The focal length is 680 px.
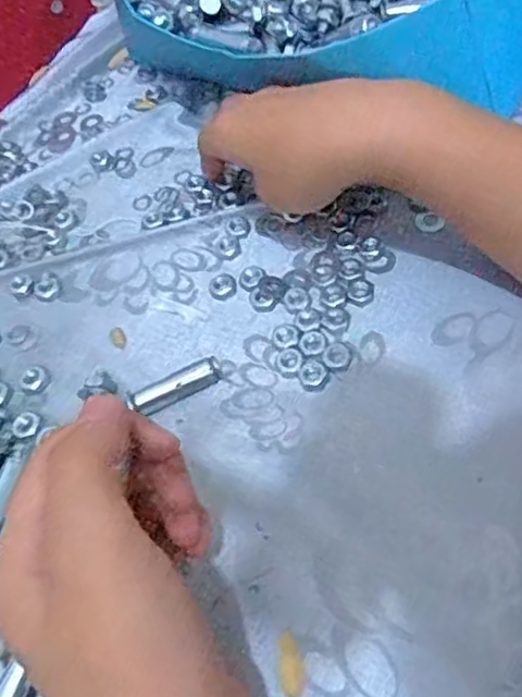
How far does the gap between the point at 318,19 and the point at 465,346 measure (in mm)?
193

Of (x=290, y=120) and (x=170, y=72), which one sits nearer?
(x=290, y=120)

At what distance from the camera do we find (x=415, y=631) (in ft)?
0.873

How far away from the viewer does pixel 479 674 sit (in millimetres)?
254

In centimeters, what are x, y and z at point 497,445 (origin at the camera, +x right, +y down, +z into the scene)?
(10.1, 4.1, 28.9)

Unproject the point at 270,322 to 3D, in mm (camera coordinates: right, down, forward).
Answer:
(5, -14, 346)

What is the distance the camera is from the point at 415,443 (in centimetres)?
30.0

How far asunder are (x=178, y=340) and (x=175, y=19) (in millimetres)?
184

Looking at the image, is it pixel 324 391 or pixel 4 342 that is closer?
pixel 324 391

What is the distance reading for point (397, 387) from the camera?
31.5 centimetres

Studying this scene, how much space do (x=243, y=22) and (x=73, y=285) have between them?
0.176 meters

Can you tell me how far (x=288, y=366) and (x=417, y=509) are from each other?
3.48 inches

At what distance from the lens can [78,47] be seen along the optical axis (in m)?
0.514

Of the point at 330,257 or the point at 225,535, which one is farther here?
the point at 330,257

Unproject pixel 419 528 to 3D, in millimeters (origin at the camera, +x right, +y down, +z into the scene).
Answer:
(65, 72, 283)

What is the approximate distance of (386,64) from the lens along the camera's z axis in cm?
34.4

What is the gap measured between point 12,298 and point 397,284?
21.1cm

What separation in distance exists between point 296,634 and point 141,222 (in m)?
0.236

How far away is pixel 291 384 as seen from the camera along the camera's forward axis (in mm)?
326

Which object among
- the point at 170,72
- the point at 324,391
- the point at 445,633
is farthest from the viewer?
the point at 170,72

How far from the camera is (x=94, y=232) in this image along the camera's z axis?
1.344 feet

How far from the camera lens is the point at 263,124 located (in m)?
0.311

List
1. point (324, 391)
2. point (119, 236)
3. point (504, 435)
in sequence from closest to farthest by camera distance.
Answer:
point (504, 435), point (324, 391), point (119, 236)
